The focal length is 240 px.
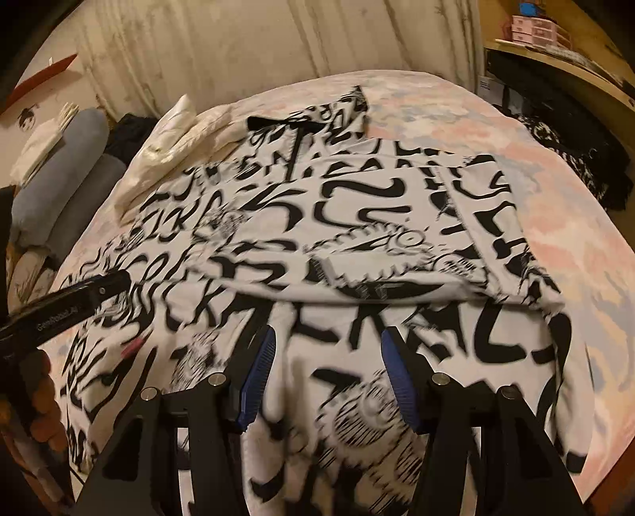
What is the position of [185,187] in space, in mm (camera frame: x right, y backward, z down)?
(-323, -488, -193)

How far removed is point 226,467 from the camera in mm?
41

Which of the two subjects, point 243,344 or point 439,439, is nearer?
point 439,439

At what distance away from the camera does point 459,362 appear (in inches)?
7.57

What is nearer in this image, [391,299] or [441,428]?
[441,428]

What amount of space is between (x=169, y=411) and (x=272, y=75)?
175.3 cm

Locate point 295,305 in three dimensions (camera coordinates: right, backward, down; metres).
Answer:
(-0.030, -0.269, 0.040)

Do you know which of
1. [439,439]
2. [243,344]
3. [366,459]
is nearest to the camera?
[439,439]

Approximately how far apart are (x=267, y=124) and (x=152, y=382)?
656 millimetres

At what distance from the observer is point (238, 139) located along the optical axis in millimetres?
645

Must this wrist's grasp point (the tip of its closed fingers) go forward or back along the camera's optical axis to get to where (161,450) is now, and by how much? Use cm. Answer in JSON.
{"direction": "back", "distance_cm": 8.5}

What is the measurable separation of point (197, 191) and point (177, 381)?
1.356 feet

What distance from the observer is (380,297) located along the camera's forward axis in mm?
250

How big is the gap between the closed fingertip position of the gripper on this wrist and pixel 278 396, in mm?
115

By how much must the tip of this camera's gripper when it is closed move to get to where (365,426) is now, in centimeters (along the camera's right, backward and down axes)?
(3.4, -4.0, 9.3)

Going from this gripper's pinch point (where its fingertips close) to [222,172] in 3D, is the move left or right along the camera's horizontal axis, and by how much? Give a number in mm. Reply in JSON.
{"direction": "left", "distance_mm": 235}

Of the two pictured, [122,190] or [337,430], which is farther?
[122,190]

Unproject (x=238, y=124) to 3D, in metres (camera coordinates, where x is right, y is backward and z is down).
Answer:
(-0.262, -0.631, -0.452)

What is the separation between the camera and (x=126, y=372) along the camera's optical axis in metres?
0.23

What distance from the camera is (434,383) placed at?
0.232 ft

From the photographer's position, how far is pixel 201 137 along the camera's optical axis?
53.4 cm

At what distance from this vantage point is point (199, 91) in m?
1.25

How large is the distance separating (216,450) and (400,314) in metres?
0.22

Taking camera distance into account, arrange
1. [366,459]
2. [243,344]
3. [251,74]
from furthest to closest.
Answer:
[251,74] > [243,344] > [366,459]

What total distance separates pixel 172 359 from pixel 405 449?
0.28 meters

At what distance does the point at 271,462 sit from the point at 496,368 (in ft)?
0.72

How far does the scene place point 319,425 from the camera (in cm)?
17.7
